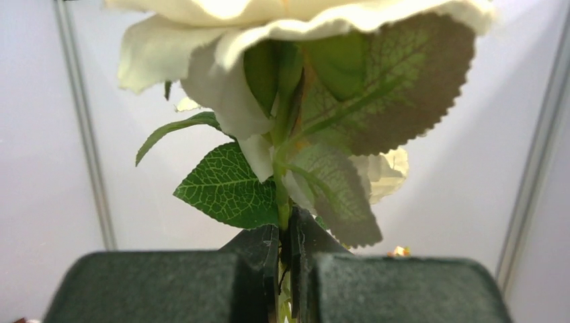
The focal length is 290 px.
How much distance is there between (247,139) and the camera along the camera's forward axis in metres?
0.091

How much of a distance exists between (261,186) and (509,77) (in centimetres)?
70.1

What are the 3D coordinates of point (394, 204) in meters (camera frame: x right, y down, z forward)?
(0.272, 0.102, 0.737)

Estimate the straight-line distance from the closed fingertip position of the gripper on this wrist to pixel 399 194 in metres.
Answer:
0.645

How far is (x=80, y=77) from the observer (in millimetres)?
856

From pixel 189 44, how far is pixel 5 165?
0.948 metres

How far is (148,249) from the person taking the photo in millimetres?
1000

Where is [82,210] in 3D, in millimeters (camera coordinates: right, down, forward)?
(-661, 146, 925)

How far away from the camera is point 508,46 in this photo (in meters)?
0.578

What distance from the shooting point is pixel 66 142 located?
0.854 meters

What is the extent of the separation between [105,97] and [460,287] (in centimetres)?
102.4

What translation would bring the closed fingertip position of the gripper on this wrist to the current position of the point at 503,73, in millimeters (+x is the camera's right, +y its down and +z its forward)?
(446, -207, 445)

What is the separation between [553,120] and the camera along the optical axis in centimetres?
57.5

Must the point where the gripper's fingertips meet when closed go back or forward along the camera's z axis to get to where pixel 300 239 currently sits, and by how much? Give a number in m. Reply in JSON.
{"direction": "back", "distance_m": 0.062}

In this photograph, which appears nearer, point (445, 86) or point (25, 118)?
point (445, 86)

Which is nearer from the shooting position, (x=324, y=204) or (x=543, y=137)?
(x=324, y=204)

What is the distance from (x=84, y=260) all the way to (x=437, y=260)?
0.136 ft

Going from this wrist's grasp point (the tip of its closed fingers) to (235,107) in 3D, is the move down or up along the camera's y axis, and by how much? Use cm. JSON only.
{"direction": "up", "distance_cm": 3.4}

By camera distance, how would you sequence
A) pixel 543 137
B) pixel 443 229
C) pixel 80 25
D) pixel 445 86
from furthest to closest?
pixel 80 25, pixel 443 229, pixel 543 137, pixel 445 86

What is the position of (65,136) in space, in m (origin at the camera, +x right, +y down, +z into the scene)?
(-0.659, -0.085, 0.852)

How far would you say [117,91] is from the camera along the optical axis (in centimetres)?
84.3

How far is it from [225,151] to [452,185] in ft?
2.346

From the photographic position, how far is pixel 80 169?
90.5 cm

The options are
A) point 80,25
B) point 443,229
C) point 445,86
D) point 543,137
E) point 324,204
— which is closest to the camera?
point 445,86

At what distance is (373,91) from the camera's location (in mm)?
66

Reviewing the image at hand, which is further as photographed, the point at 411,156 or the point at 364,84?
the point at 411,156
